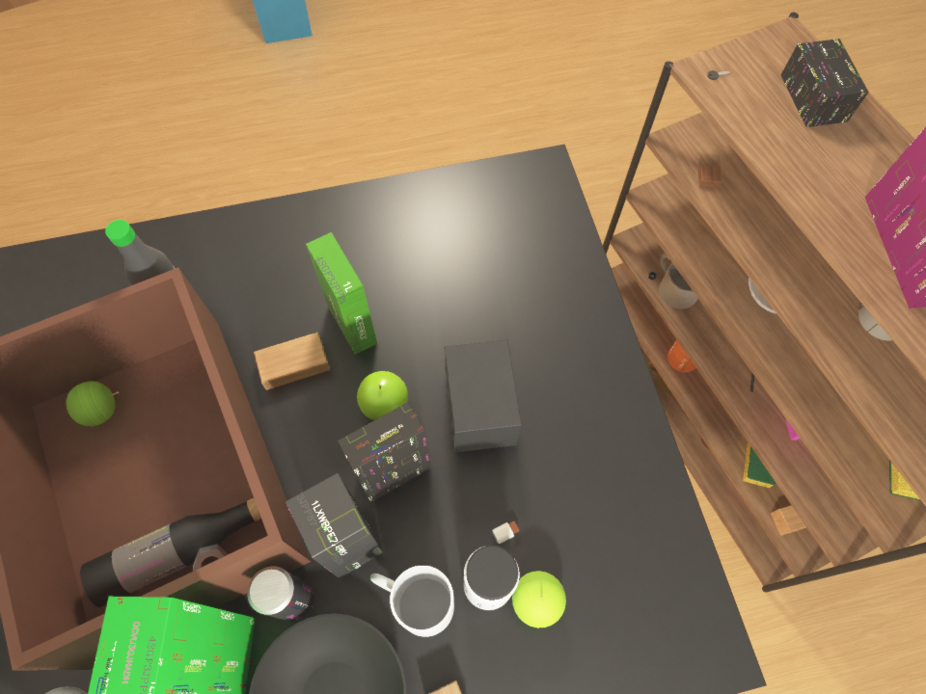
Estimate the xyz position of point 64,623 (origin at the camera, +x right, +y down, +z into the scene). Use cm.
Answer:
(-48.6, 33.6, 85.6)

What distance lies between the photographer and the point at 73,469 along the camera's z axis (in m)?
0.997

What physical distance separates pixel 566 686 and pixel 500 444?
1.057 feet

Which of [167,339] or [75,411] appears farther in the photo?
[167,339]

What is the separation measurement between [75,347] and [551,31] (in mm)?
2054

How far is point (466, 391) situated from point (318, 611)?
34.8 cm

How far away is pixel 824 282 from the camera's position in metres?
1.226

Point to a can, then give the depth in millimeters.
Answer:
(280, 594), 805 millimeters

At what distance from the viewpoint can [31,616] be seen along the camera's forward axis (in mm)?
792

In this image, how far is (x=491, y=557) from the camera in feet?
2.713

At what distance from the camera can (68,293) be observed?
3.669ft

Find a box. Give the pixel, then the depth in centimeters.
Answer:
(387, 451), 83.3 centimeters

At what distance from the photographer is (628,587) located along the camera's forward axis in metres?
0.938

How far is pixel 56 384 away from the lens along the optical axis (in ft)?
3.335

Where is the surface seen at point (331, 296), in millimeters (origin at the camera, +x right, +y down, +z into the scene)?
(-181, -70, 968)

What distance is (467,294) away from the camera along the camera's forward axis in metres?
1.122

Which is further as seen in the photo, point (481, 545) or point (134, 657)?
point (481, 545)

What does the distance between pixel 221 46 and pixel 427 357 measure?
188.8cm

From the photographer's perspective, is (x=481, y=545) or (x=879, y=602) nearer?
(x=481, y=545)
